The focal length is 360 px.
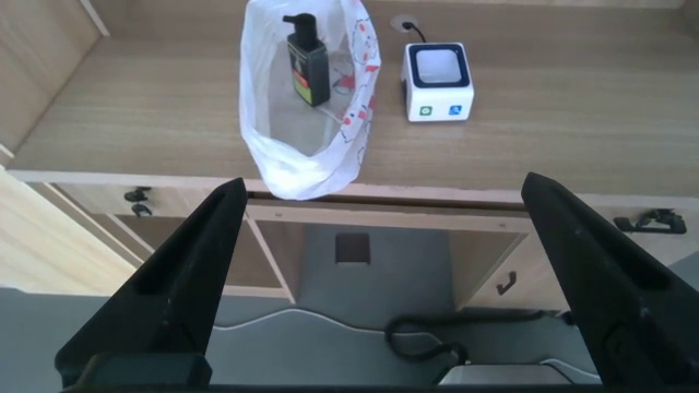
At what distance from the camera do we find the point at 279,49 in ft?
1.955

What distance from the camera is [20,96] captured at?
1.777ft

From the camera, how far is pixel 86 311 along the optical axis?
115.4cm

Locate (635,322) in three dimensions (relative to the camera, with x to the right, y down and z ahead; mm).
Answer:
(62, 25, 77)

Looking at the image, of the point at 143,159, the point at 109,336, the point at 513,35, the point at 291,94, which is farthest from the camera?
the point at 513,35

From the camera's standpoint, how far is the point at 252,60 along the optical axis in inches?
19.39

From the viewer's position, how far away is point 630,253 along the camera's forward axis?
0.091 meters

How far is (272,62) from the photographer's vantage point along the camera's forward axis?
579mm

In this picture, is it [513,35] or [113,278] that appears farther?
[113,278]

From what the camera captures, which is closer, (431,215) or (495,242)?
(431,215)

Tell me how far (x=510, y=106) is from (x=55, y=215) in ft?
2.671

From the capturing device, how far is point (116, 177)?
0.512 m

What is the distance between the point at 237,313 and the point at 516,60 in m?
0.982

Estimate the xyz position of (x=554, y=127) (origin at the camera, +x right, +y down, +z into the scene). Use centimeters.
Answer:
(32.0, -12.0, 55.7)

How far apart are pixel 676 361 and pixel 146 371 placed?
0.098 m

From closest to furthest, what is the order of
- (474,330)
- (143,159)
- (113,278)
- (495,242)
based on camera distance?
(143,159), (495,242), (113,278), (474,330)

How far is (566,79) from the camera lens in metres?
0.616

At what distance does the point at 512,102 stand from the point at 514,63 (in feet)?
0.329

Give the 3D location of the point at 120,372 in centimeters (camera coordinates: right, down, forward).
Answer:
(-4.0, 3.0, 6.5)

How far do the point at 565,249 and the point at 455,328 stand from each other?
1.068m

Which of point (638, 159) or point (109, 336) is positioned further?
point (638, 159)

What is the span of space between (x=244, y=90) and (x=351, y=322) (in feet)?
2.712

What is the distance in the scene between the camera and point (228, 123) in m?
0.560
